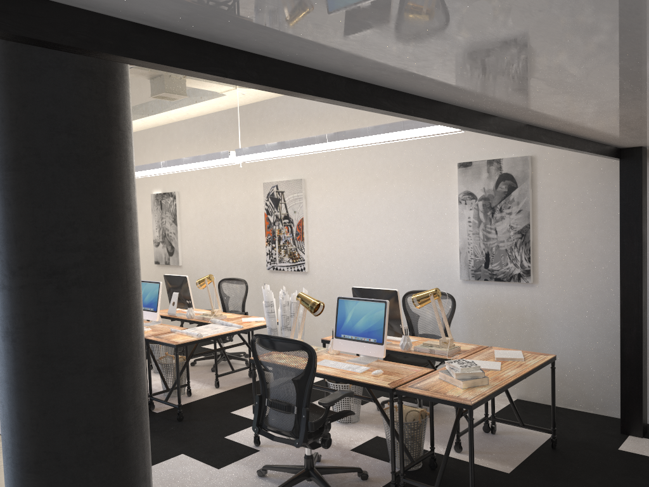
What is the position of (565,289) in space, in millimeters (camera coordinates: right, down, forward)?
(2188, 338, 5099)

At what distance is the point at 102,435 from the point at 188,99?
477 cm

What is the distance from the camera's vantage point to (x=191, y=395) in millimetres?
5945

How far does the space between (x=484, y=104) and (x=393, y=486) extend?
2480 millimetres

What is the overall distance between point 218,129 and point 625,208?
5641 millimetres

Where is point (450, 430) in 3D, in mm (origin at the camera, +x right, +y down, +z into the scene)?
(1056, 1499, 4718)

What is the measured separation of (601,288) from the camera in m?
4.90

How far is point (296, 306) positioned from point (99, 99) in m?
2.76

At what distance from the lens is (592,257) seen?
4924mm

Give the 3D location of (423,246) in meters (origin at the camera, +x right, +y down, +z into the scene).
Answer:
(1.06, -0.06, 6.06)

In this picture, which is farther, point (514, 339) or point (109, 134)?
point (514, 339)

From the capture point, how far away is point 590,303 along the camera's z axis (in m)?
4.97

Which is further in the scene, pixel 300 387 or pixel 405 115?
pixel 300 387

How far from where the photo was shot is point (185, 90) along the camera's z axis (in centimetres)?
499

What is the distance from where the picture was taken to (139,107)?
6.79 meters

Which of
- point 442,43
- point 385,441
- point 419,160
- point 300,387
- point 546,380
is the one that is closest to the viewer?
point 442,43

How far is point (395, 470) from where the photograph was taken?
3639mm

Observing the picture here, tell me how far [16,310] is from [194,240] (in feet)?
22.8

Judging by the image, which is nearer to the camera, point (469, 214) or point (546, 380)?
point (546, 380)

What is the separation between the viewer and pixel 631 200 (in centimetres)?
436

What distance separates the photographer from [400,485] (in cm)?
380

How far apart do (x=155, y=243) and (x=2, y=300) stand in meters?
7.69

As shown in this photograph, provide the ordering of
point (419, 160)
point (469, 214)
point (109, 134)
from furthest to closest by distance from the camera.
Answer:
point (419, 160) > point (469, 214) > point (109, 134)
